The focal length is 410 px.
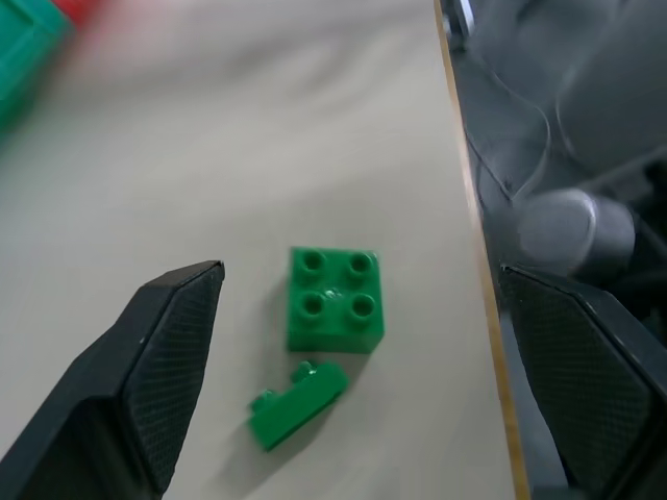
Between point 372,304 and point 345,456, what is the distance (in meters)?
0.047

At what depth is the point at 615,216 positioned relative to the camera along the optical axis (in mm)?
345

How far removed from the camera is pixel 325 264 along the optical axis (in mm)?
141

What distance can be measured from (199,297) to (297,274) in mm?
57

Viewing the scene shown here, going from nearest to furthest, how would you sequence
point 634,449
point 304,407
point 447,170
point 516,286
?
point 634,449 → point 516,286 → point 304,407 → point 447,170

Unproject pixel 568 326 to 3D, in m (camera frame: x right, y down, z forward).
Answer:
(0.043, 0.014, 0.075)

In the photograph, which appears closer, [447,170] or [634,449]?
[634,449]

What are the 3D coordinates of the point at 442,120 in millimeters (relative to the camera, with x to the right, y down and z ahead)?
(55, -66, 206)

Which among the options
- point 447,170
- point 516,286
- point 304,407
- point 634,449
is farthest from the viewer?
point 447,170

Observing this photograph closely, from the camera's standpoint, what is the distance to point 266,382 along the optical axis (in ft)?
0.433

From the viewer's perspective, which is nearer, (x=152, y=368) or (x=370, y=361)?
(x=152, y=368)

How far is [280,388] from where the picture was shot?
5.22 inches

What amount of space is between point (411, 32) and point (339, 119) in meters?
0.095

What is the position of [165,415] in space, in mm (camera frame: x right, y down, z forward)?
(-28, 27, 67)

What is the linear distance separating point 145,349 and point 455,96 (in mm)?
206

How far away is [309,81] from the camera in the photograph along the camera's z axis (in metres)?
0.216

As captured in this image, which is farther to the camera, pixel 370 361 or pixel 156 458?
pixel 370 361

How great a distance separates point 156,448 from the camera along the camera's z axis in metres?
0.065

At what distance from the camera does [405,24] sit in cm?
25.3

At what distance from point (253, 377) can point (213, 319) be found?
0.042 m

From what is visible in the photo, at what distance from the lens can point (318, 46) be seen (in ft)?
0.767

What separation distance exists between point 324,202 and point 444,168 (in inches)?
2.35

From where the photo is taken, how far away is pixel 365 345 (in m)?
0.136
